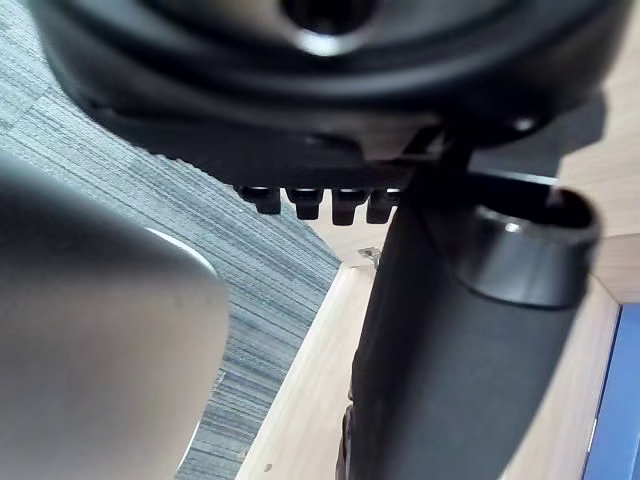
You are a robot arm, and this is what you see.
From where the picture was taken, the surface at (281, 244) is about 0.621 m away.
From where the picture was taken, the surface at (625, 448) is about 0.270 m away.
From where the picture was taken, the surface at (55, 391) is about 0.067 m away.
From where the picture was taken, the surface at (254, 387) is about 0.587 m away.
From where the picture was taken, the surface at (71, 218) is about 0.075 m away.
